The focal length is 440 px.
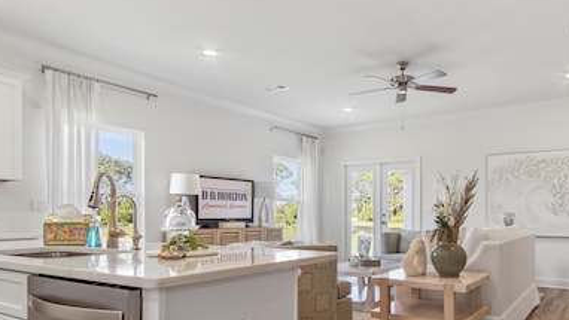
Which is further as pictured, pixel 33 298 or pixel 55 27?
pixel 55 27

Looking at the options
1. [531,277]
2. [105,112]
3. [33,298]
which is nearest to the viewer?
[33,298]

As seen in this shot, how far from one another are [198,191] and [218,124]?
51.3 inches

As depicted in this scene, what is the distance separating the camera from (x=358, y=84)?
552cm

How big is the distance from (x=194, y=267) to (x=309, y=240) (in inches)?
257

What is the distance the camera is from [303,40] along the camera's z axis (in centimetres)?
423

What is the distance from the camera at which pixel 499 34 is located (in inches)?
149

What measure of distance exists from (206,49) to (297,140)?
3.65 meters

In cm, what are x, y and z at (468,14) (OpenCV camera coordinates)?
(148, -117, 344)

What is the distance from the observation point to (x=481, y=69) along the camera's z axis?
473 cm

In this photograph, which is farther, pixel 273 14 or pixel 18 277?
pixel 273 14

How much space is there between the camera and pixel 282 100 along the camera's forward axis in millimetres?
6516

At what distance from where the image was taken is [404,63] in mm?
4552

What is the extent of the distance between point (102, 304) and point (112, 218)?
3.47ft

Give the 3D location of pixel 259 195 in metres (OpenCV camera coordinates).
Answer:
(-0.36, 0.58, 7.12)

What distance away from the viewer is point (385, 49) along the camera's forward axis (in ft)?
14.1

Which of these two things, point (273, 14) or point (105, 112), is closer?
point (273, 14)

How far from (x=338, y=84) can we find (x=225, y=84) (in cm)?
143

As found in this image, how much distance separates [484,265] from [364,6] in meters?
2.32

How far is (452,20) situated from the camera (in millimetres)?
3566

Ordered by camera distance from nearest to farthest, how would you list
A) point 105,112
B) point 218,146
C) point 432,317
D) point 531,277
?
point 432,317
point 531,277
point 105,112
point 218,146

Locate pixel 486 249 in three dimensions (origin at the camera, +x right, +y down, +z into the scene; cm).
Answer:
(169, 74, 345)

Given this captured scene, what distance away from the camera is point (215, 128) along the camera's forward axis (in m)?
6.53
